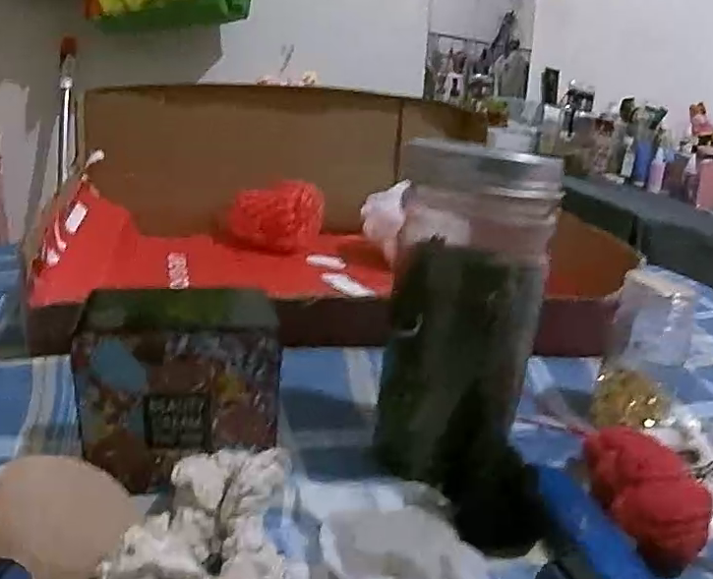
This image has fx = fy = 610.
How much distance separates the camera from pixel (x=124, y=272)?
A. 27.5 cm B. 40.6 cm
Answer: B.
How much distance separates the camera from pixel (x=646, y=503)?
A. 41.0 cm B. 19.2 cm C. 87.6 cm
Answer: B.
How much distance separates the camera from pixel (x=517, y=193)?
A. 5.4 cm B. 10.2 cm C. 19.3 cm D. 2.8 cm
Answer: C.
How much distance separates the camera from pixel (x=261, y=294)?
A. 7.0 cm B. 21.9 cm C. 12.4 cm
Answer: B.
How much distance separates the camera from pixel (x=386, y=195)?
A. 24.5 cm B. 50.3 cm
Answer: B.
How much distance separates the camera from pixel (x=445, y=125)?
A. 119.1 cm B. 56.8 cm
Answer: B.
